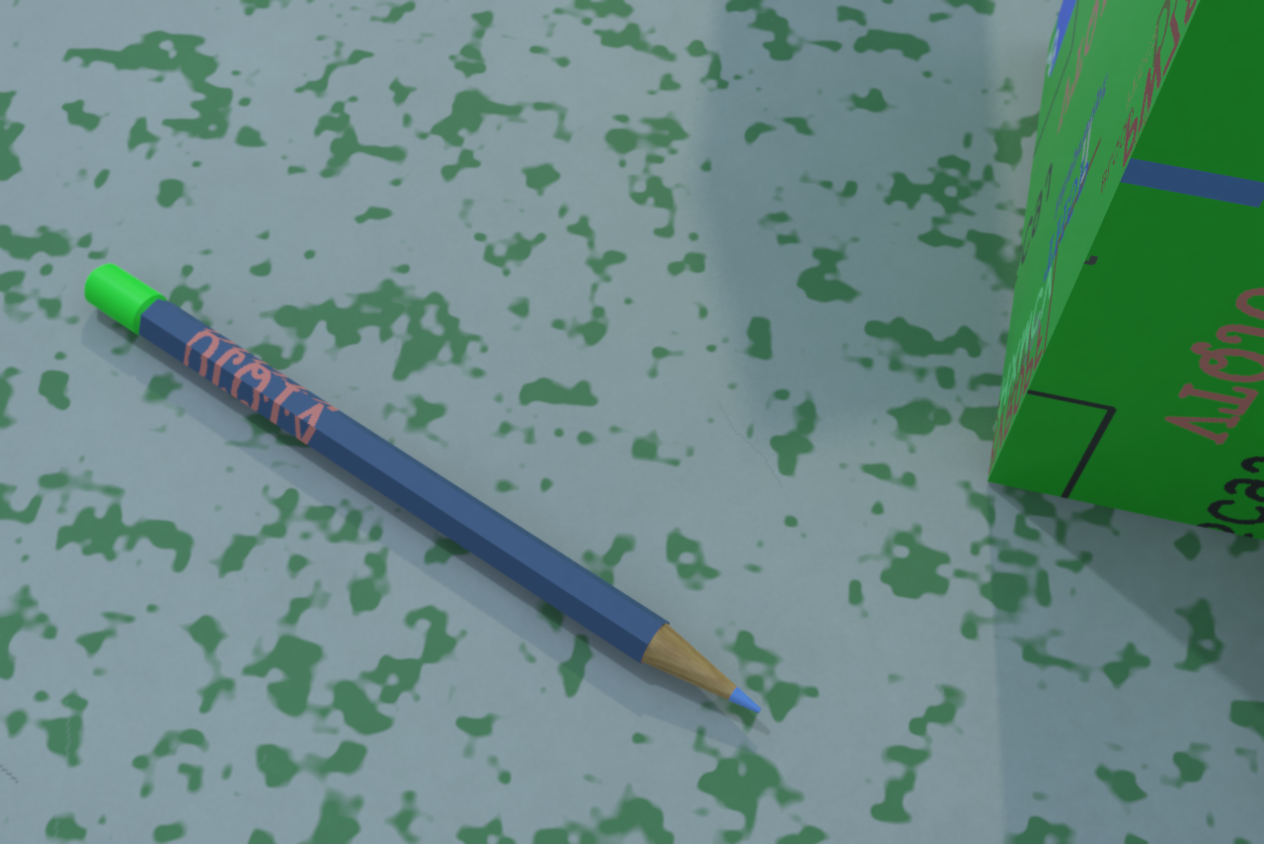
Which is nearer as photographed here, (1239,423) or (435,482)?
(1239,423)

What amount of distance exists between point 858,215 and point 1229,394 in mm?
82

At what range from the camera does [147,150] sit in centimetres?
27.0

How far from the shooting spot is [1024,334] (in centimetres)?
22.7

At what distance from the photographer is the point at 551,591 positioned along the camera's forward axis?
219 mm

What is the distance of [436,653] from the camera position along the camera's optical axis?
0.220 meters

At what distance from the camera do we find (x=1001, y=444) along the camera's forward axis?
22.6cm

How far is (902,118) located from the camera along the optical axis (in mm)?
274

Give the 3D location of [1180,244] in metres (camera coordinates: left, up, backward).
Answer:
(-0.066, 0.021, -0.176)

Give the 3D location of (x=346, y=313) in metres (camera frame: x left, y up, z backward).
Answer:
(0.049, 0.019, -0.252)

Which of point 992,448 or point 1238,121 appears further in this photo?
point 992,448

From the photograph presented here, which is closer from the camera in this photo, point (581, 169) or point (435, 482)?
point (435, 482)

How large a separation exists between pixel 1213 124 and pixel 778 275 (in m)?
0.104

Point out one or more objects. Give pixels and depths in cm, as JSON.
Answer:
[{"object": "pencil", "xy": [408, 482], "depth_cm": 22.7}]

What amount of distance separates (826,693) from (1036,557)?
4.1 cm

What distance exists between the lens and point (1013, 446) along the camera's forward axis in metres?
0.223

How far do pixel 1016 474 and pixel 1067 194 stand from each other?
0.045 metres

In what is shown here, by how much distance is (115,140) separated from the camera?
0.891 feet
